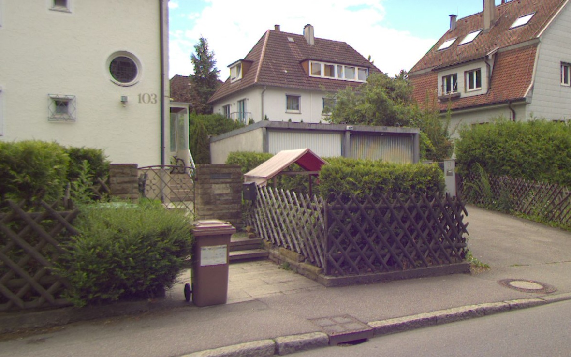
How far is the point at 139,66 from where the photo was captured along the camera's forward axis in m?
15.0

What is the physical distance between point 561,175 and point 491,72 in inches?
470

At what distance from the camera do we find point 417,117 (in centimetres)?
2022

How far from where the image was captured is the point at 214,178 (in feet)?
30.1

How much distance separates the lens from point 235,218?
30.5ft

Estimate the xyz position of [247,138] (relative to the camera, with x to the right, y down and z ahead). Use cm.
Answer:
(-120, -127, 1597)

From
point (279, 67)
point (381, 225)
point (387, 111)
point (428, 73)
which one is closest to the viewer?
point (381, 225)

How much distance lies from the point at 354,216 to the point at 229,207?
3.27 meters

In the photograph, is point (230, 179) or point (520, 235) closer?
point (230, 179)

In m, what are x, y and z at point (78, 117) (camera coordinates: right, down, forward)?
(-5.91, -1.68, 14.37)

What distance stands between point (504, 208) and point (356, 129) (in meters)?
5.65

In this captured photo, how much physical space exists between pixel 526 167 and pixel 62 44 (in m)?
14.0

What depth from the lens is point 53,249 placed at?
526cm

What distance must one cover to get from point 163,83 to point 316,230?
10.3 metres

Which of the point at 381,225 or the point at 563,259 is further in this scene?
the point at 563,259

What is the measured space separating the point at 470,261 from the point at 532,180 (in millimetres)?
7632

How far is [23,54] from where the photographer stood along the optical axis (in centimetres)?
1379

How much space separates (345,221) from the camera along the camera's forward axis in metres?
6.69

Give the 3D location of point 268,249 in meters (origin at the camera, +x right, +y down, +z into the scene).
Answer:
(-0.27, 1.13, 8.01)

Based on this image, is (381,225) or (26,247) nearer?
(26,247)

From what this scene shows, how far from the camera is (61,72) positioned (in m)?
14.2

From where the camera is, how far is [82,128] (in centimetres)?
1441

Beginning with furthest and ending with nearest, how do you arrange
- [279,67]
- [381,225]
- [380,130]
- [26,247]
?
[279,67] > [380,130] > [381,225] > [26,247]
